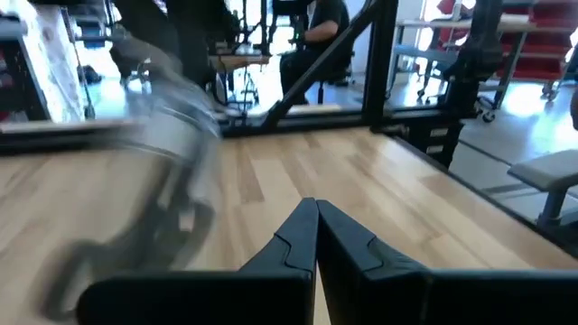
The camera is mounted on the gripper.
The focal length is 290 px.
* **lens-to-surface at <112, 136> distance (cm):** 52
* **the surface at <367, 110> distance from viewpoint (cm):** 61
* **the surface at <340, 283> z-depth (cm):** 7
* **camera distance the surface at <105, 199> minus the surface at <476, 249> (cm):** 7
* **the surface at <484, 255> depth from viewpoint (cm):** 29
